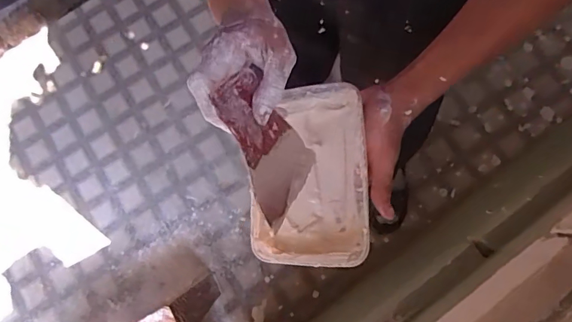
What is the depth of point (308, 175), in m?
0.405
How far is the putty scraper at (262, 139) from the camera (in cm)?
34.5
